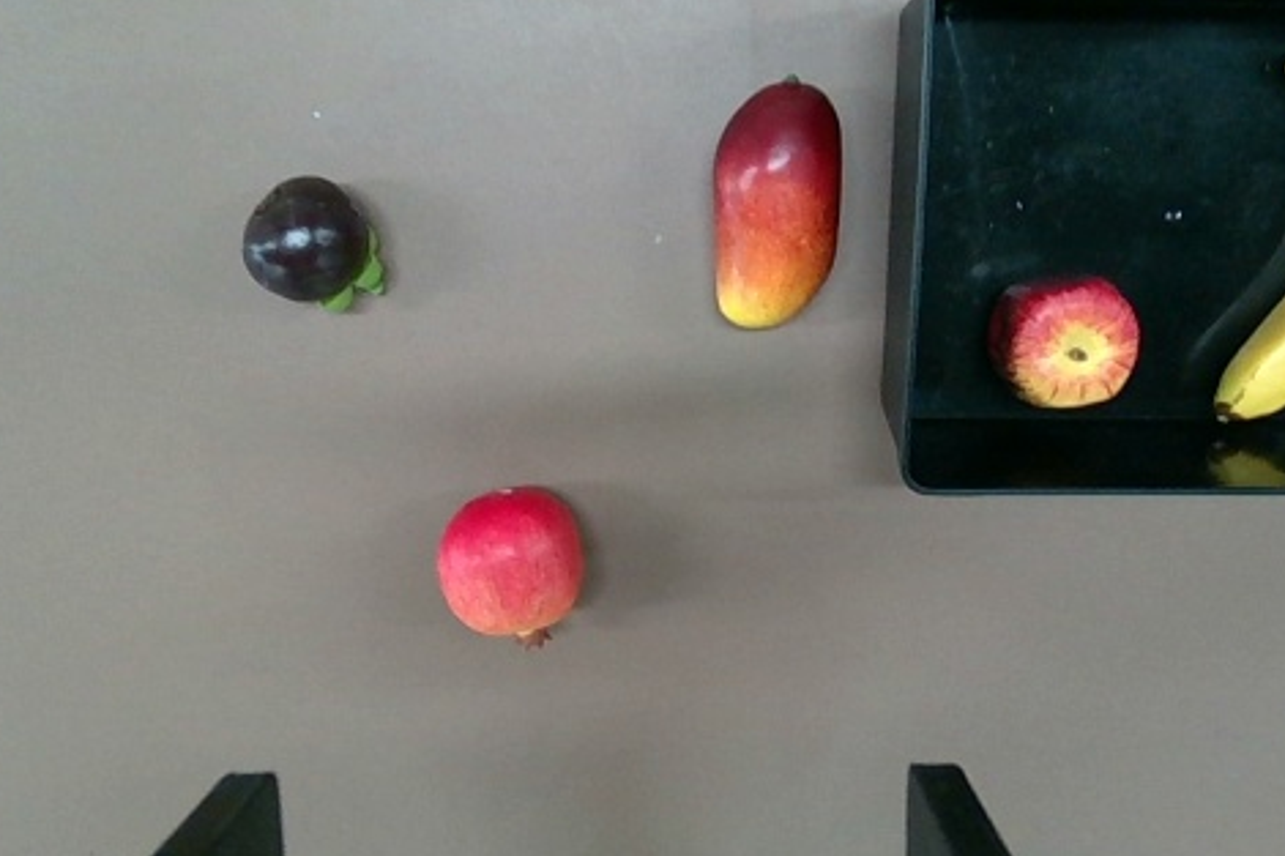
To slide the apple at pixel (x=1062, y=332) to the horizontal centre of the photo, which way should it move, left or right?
Left
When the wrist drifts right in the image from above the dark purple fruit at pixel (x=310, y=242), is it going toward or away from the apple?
Toward
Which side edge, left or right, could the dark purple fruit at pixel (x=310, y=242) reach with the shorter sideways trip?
Left
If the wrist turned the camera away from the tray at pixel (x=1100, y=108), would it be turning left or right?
Left
